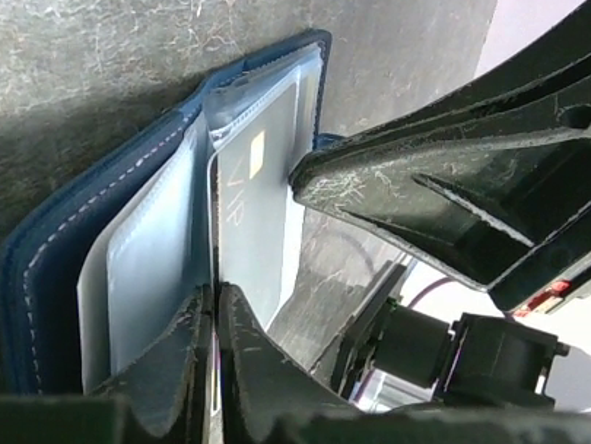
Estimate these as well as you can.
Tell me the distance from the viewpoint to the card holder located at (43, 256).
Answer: About 9 centimeters.
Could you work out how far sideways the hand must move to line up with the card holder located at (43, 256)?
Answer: 3 centimeters to the left.
